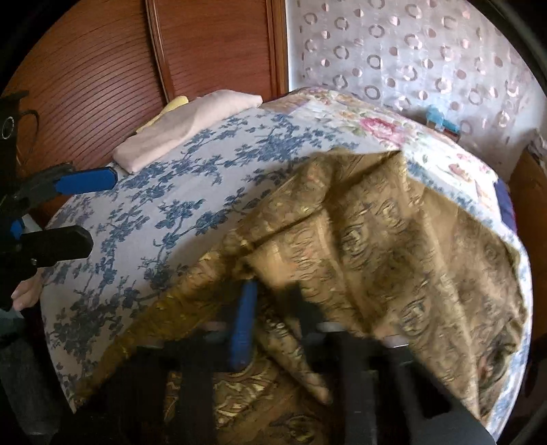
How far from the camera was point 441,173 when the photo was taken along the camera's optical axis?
2.263ft

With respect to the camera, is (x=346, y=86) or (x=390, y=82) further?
(x=346, y=86)

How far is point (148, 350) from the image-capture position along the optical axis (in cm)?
6.0

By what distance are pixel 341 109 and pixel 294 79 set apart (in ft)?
3.731

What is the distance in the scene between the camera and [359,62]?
1260 millimetres

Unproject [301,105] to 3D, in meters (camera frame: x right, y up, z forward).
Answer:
(0.156, 0.687, 0.988)

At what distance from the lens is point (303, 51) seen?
1450mm

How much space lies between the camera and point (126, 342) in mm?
83

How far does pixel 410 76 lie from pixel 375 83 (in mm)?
332

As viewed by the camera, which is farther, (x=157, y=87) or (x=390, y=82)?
(x=390, y=82)

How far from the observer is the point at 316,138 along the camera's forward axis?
27.8 cm

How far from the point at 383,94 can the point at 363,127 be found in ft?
3.129

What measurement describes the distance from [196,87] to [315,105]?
64.2 cm

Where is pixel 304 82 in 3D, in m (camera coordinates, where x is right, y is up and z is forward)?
(0.321, 1.512, 1.721)

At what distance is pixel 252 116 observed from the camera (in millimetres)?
339

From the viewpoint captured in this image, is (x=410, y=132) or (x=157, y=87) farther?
(x=410, y=132)

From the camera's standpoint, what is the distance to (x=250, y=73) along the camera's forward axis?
0.856 m

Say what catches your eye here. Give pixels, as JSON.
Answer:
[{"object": "wooden panel", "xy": [102, 85]}]
